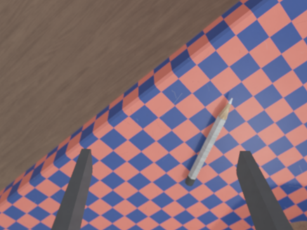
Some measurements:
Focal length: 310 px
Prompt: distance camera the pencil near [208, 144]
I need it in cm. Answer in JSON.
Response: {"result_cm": 26.3}

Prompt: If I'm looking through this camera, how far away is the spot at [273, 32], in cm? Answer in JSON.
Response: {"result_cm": 21.9}

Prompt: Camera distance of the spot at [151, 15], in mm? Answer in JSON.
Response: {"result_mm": 1065}

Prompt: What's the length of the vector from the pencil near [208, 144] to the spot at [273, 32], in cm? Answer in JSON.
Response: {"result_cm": 10.2}

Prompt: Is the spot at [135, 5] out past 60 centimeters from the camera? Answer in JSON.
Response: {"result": true}

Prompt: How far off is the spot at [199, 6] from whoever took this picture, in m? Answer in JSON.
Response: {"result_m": 1.052}

